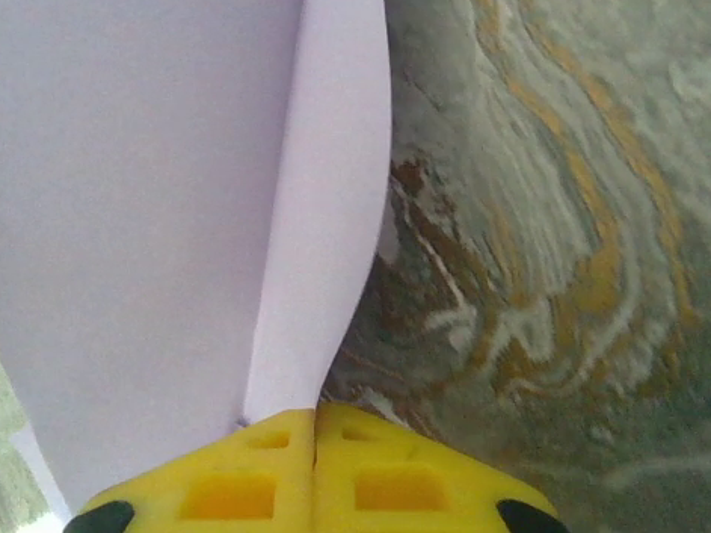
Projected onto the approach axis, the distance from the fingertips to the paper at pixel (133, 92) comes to 29 mm.
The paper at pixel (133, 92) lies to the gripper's left.
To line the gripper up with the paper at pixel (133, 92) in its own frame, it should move 30 mm to the left and 48 mm up.
